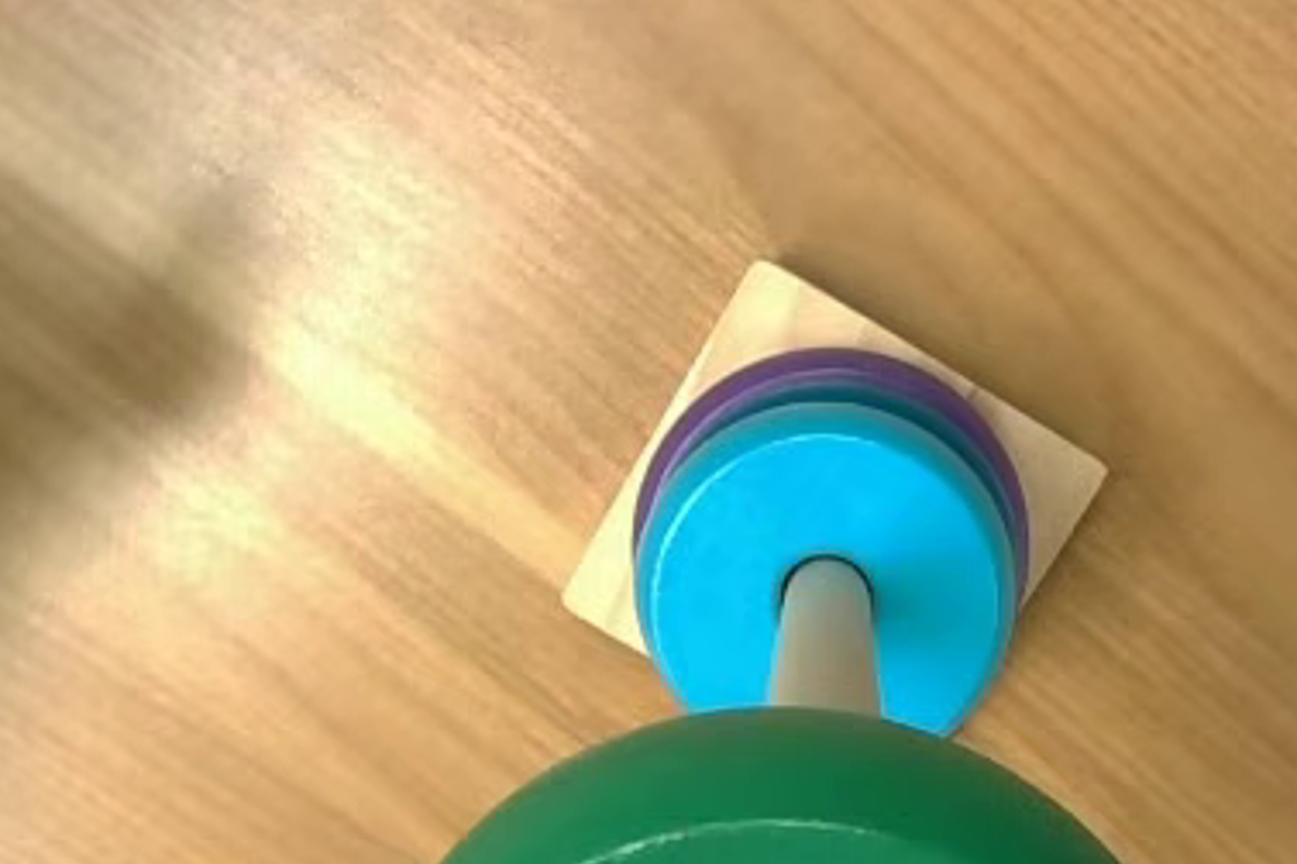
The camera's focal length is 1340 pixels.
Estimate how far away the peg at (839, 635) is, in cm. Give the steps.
Actual size ~ 1.3 cm
Edges: (780, 630), (876, 639)
Apparent size = sqrt((876 - 780)**2 + (639 - 630)**2) = 96 px
Distance from the camera = focal length * actual size / apparent size = 1340 * 1.3 / 96 = 18.1 cm
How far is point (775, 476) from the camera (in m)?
0.21
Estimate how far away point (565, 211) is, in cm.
28.5
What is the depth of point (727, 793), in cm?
7.9
